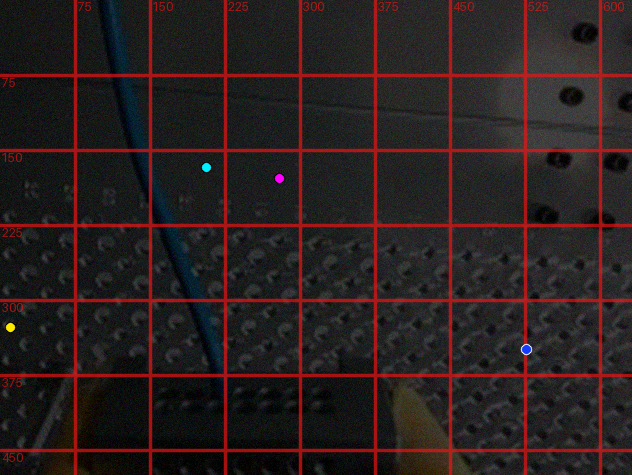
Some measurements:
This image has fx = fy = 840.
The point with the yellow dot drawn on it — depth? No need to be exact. Maybe 444 mm.
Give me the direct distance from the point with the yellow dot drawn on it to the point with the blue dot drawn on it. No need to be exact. I get 283 mm.
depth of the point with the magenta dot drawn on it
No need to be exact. Roughly 438 mm.
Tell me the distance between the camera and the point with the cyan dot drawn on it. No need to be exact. The camera is 433 mm from the point with the cyan dot drawn on it.
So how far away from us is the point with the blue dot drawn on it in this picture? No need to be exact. Looks like 476 mm.
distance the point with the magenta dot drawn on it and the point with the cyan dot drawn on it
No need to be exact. Looks like 38 mm.
